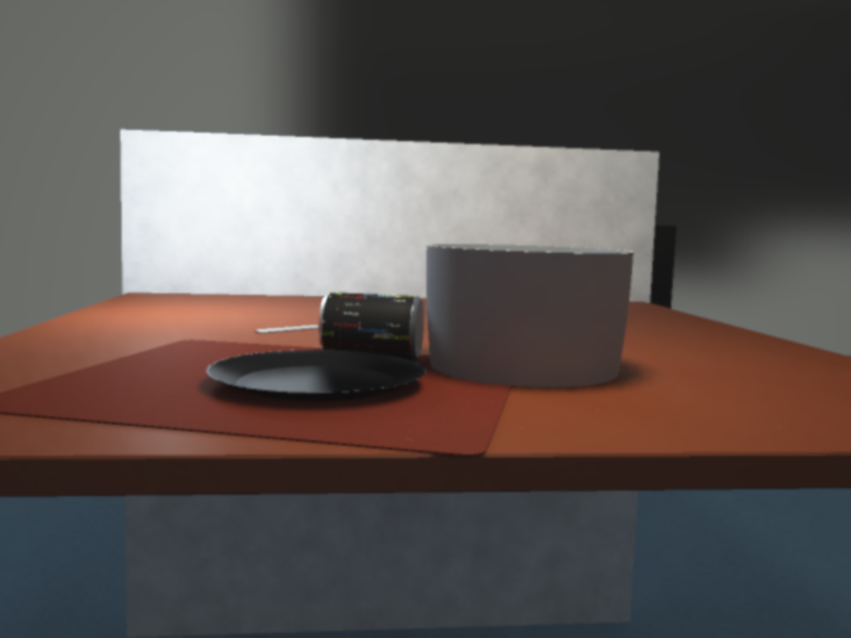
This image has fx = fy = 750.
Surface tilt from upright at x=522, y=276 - 2°
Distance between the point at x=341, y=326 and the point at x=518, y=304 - 8.4 inches
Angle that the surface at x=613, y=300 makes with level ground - 87°
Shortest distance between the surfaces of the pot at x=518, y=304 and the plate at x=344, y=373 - 1.3 inches
